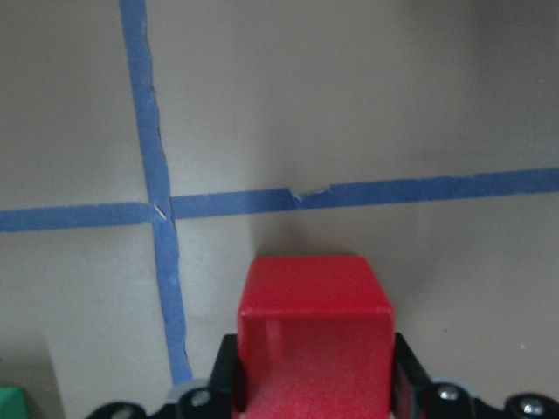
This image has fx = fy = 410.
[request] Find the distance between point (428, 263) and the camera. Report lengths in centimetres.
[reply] 17.4
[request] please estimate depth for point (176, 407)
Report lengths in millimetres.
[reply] 109
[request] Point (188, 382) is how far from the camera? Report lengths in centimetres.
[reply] 19.1
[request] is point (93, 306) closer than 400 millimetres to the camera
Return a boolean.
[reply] true
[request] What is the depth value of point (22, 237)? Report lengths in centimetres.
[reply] 17.7
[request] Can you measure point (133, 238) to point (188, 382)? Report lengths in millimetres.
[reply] 74
